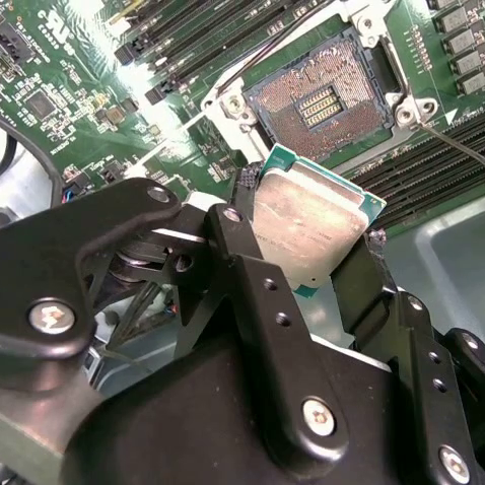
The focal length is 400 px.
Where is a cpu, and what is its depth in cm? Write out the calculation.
Pixel: (312, 228)
Edge pixels: (255, 198), (349, 250)
Size in pixels = √((349 - 255)² + (250 - 198)²) = 107 px
Actual size ≈ 4.0 cm
Distance = focal length × actual size / size in pixels = 400 × 4.0 / 107 = 15.0 cm
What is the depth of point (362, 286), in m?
0.139
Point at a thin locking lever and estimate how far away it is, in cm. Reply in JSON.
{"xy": [469, 152], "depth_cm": 17.2}
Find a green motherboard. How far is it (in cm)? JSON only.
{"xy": [64, 91], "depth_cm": 19.7}
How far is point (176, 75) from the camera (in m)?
0.190
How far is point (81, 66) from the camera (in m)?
0.191
